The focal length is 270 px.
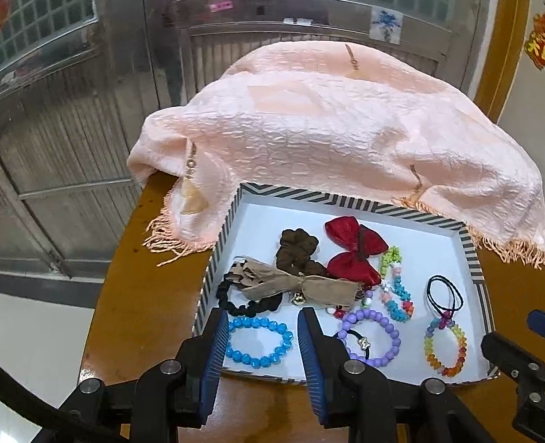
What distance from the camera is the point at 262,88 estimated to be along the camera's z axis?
375mm

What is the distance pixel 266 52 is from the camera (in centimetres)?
48.0

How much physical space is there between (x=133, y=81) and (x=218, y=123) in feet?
1.315

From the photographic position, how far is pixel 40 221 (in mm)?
864

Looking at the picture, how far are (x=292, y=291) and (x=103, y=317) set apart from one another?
0.219 meters

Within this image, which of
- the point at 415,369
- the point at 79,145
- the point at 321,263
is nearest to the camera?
the point at 415,369

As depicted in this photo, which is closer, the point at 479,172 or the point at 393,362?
the point at 393,362

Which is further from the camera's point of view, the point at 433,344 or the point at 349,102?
the point at 349,102

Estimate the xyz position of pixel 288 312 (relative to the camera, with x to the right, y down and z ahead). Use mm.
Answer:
(17, 94, 269)

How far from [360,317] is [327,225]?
0.128 m

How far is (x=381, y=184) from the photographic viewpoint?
387 millimetres

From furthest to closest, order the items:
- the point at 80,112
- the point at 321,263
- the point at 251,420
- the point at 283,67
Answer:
the point at 80,112
the point at 283,67
the point at 321,263
the point at 251,420

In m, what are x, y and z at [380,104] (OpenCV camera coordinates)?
(0.186, -0.205, 0.413)

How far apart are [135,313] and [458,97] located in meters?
0.706

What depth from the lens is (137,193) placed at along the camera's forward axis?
809mm

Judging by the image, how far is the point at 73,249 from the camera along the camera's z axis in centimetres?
102.1

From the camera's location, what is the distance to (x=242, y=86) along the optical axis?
393 millimetres

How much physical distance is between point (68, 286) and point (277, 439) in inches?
56.68

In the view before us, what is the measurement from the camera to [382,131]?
1.168ft

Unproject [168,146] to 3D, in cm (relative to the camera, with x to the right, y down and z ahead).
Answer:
(-13.1, -9.7, 31.8)

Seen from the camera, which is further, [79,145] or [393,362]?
[79,145]

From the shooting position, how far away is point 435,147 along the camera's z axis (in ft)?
1.154

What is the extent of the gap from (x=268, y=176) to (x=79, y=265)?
122.3 centimetres
